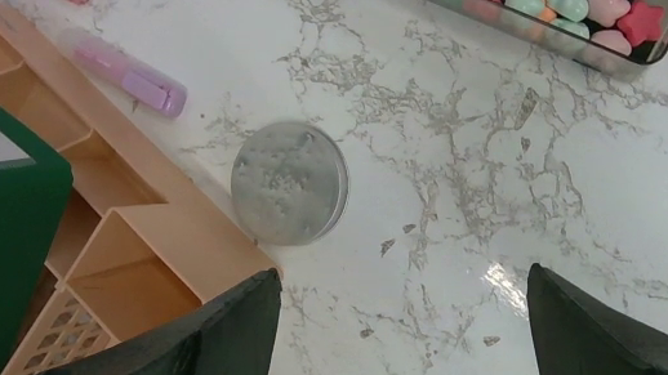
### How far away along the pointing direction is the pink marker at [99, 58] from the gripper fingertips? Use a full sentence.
Along the tool axis, the pink marker at [99, 58] sits beyond the tool tip by 9.9 inches.

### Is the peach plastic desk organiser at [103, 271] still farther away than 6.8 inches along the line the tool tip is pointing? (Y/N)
N

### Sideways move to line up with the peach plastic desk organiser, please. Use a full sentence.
Measured sideways from the fingers, the position of the peach plastic desk organiser is 7.8 inches to the left.

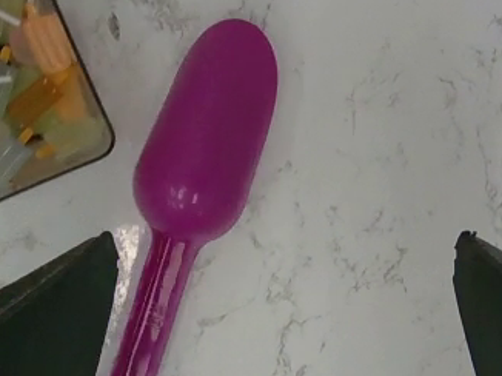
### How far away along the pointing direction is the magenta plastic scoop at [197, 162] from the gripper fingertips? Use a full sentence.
Along the tool axis, the magenta plastic scoop sits beyond the tool tip by 3.9 inches.

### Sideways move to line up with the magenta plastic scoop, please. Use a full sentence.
Measured sideways from the fingers, the position of the magenta plastic scoop is 1.5 inches to the left.

